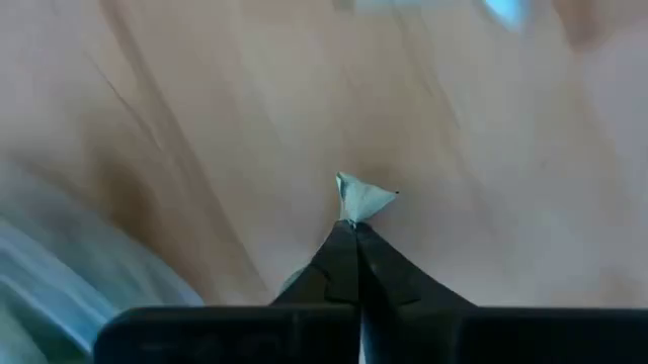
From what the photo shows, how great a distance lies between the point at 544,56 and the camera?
9.8 centimetres

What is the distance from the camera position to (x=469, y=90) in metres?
0.101

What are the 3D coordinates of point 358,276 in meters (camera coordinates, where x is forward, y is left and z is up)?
(0.078, -0.008, -0.022)

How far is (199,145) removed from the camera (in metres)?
0.112

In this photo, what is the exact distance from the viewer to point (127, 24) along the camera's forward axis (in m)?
0.111

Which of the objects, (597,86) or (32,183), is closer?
(597,86)

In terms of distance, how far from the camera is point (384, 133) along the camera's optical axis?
0.105 meters

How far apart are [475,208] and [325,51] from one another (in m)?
0.070

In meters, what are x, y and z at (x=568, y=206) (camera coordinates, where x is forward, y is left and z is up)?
(0.101, -0.076, -0.007)

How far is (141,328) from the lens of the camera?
3.5 centimetres

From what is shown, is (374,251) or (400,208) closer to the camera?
(374,251)

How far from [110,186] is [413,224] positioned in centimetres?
10.7

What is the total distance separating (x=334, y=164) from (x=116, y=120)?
0.079m

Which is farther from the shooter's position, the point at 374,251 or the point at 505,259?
the point at 505,259

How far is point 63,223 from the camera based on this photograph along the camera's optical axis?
120 millimetres

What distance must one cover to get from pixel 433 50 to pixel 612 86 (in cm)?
5.4

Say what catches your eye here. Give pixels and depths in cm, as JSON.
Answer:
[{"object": "packet", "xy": [362, 195], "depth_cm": 10.6}]

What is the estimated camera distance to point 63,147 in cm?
11.8
